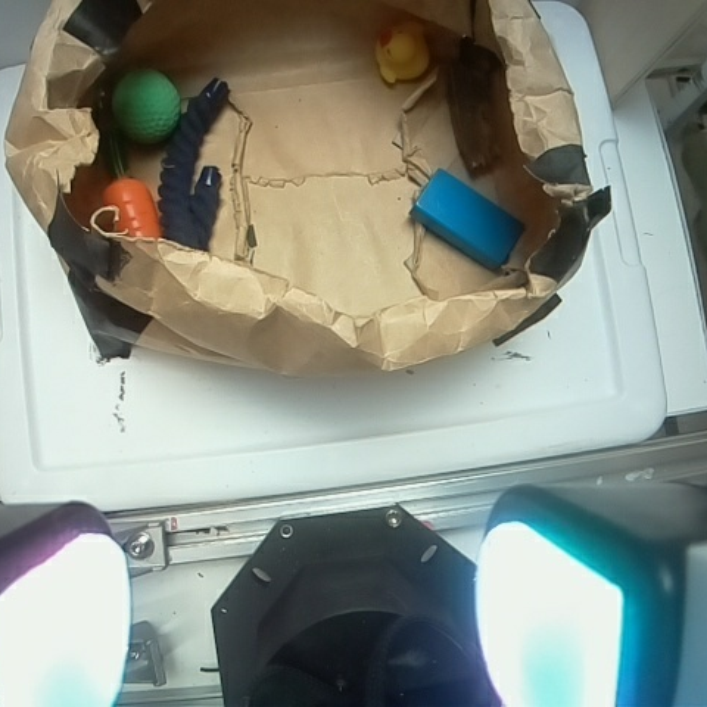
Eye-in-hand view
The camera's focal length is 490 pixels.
> How far does the paper bag at (x=318, y=279) sit from the blue block at (x=476, y=227)? A rough figure will do.
4 inches
> 0.7 inches wide hole, the blue block at (x=476, y=227) pass or not
no
